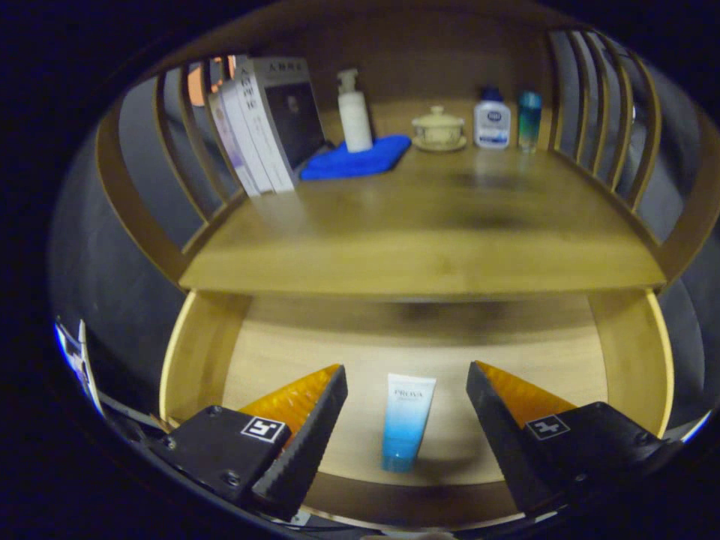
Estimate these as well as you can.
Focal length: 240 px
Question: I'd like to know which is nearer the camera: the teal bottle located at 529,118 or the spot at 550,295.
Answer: The spot at 550,295.

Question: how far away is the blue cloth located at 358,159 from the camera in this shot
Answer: Approx. 31.0 centimetres.

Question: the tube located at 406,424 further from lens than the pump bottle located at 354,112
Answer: Nope.

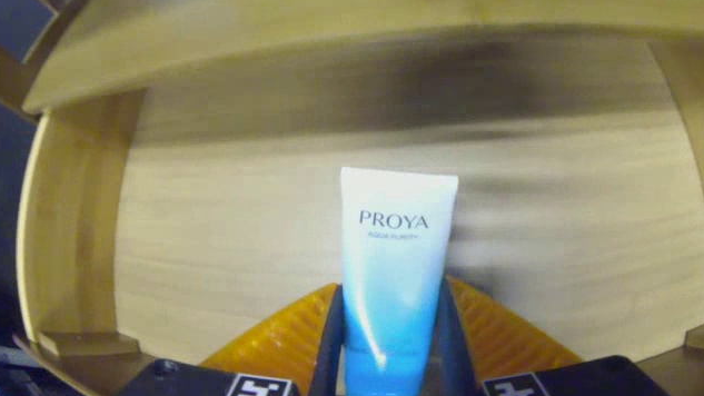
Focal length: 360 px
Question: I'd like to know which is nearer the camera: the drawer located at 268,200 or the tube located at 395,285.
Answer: The tube.

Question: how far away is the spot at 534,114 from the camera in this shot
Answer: Approx. 21.2 centimetres.

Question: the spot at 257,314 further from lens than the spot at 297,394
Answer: Yep.

